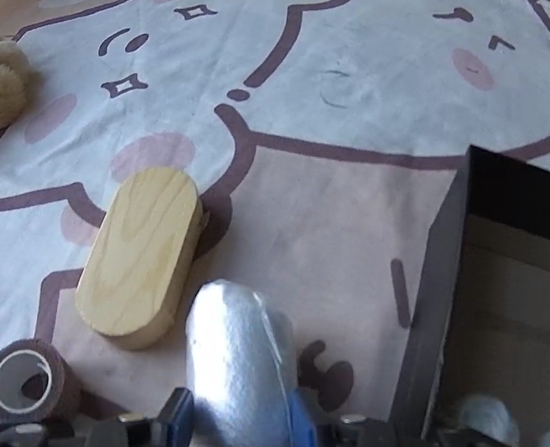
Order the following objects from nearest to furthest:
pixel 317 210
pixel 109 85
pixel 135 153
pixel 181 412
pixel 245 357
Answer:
1. pixel 181 412
2. pixel 245 357
3. pixel 317 210
4. pixel 135 153
5. pixel 109 85

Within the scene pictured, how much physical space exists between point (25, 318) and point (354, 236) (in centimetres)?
17.9

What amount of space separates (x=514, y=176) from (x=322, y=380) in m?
0.126

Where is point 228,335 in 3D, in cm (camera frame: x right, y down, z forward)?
(-1.4, 3.4, 14.1)

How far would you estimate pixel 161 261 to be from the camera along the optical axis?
0.214 m

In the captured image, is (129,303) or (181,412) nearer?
(181,412)

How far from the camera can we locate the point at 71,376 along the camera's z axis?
19.2 cm

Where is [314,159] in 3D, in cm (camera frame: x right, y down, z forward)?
(2.3, -3.7, 27.2)

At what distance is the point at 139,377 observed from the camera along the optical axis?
206mm

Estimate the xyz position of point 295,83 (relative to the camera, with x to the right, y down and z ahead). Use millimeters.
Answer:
(14, -94, 309)

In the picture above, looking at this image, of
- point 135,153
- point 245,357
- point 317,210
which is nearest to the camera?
point 245,357

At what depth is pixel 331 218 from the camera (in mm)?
250

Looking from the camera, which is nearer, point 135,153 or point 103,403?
point 103,403

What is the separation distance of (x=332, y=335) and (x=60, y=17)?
14.83 inches

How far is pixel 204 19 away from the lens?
1.171ft

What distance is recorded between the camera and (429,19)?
359 millimetres

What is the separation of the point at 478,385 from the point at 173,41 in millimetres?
310

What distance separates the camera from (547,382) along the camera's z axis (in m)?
0.198

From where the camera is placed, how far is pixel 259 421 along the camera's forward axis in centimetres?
12.9

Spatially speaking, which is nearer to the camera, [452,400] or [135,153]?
[452,400]

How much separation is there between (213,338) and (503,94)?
0.282 m

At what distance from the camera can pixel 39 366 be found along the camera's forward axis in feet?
0.617

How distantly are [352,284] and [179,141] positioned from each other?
13.5 centimetres
